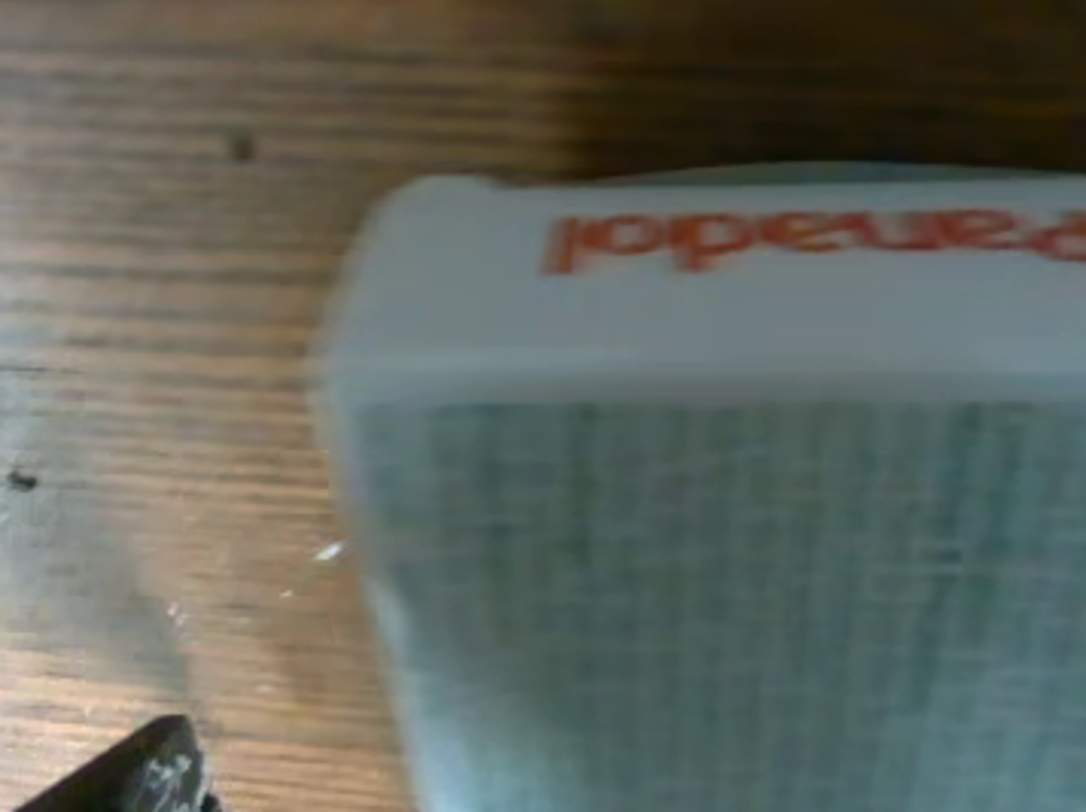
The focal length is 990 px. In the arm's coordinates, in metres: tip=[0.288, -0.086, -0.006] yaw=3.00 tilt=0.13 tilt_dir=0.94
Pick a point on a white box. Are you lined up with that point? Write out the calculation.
White box: at (859, 475)
Spot straight below the gripper: (561, 772)
Error right in the picture ≈ 0.017 m
Error up in the picture ≈ 0.049 m
Picture right, in the arm's axes = (cos(yaw), sin(yaw)) = (cos(3.00), sin(3.00)) = (-0.990, 0.141)
Picture up, in the arm's axes = (-sin(yaw), cos(yaw)) = (-0.141, -0.990)
Move = error right × picture right + error up × picture up = 0.017 × (-0.990, 0.141) + 0.049 × (-0.141, -0.990) = (-0.024, -0.046) m
Goal = tip + move = (0.288, -0.086) + (-0.024, -0.046) = (0.264, -0.132) m
Length of the move = √((-0.024)² + (-0.046)²) = 0.052 m
Lined up (within 0.02 m)? 0.052 ≥ 0.02, so no
